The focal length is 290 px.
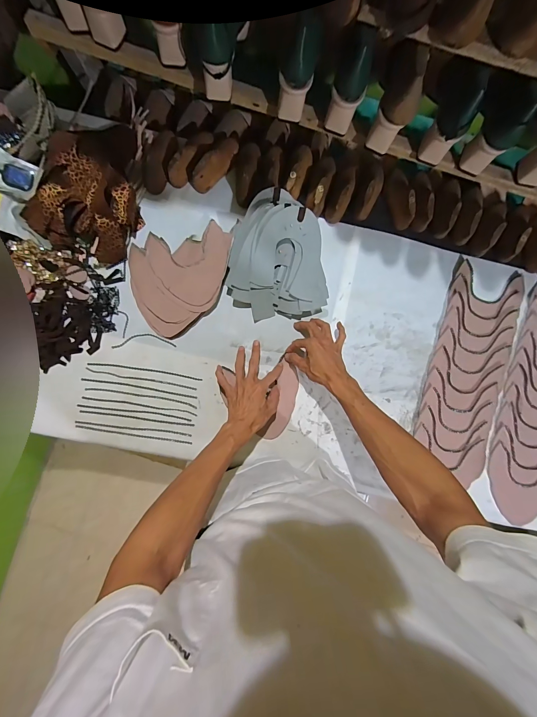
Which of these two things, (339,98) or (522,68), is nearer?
(522,68)

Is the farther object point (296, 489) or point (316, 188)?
point (316, 188)

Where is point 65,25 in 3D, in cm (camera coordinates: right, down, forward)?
(-36.1, -59.3, 52.3)

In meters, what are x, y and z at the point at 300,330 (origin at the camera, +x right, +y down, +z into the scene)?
(0.068, -0.059, 0.627)

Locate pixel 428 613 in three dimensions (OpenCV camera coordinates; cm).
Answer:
(11.0, 17.6, 20.3)

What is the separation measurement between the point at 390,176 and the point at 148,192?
0.54m

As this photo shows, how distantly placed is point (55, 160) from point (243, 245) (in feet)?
1.28

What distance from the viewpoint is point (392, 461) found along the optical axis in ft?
1.35

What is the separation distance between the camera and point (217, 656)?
0.633 ft

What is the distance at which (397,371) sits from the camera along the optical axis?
658 mm

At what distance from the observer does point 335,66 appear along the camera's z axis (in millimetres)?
498

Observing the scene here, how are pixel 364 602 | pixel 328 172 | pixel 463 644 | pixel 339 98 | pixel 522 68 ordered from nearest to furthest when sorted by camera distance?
pixel 463 644 → pixel 364 602 → pixel 522 68 → pixel 339 98 → pixel 328 172

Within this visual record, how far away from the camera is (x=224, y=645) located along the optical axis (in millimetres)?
199

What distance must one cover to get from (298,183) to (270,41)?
1.713ft

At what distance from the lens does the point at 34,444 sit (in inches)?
53.44

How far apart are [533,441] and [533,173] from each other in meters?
0.55

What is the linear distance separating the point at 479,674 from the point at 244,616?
0.472 ft

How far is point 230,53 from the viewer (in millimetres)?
472

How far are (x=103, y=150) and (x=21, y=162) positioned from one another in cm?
16.6

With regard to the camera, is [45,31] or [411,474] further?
[45,31]

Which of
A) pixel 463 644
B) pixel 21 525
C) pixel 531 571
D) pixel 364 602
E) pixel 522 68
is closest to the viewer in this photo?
pixel 463 644

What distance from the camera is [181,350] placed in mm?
632

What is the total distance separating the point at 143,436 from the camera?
620 mm
